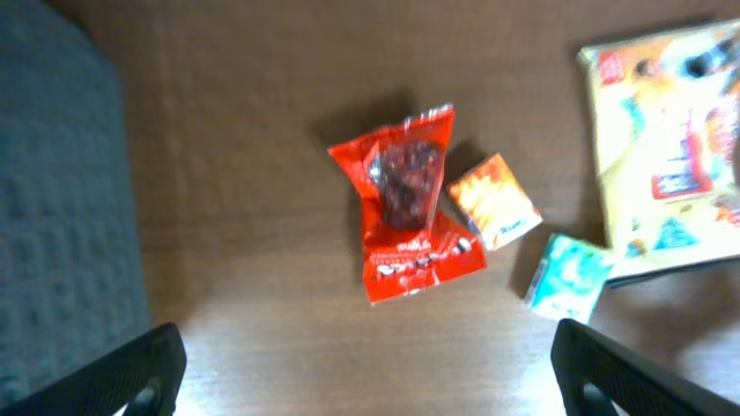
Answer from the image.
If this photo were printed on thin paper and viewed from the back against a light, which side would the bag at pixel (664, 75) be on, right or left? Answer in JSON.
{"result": "left"}
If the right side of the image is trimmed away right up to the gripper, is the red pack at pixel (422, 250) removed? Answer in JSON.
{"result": "yes"}
